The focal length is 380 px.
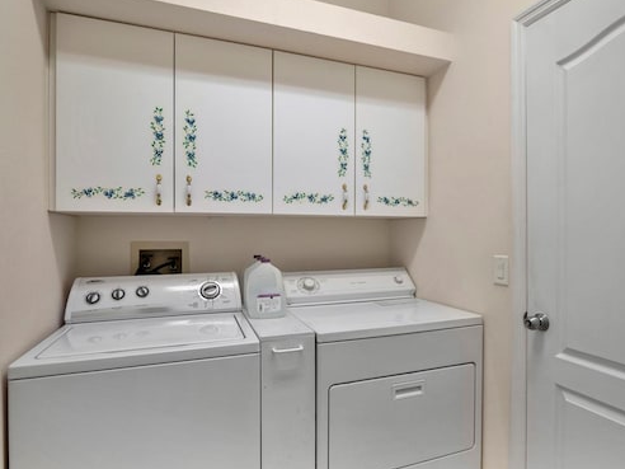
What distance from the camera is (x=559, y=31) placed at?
1.22 meters

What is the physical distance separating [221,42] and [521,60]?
4.06 ft

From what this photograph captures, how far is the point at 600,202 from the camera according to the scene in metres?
1.09

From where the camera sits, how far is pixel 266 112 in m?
1.75

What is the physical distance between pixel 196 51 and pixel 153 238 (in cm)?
89

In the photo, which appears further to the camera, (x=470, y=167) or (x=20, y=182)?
(x=470, y=167)

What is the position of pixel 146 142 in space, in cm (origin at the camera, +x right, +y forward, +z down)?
(-66, 160, -37)

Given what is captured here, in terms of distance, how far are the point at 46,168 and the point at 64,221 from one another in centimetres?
29

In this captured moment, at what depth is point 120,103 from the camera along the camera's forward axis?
1571 mm

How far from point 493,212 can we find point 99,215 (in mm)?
1773

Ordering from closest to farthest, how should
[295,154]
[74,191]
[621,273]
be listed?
[621,273] < [74,191] < [295,154]

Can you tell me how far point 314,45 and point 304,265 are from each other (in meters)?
1.12

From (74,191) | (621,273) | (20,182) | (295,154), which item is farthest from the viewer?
(295,154)

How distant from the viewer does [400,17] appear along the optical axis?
2.23 metres

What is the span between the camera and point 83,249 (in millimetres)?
1851

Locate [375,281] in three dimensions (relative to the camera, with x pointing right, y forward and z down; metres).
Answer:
(0.36, 2.07, 0.26)

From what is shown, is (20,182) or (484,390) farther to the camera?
(484,390)

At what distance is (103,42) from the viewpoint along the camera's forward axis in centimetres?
156

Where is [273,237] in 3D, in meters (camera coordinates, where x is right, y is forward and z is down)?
(-0.21, 2.11, 0.02)

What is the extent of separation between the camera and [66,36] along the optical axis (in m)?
1.52

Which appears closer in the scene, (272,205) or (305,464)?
(305,464)

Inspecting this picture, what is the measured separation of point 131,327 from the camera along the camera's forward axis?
5.05 feet

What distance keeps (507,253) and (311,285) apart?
3.14 ft
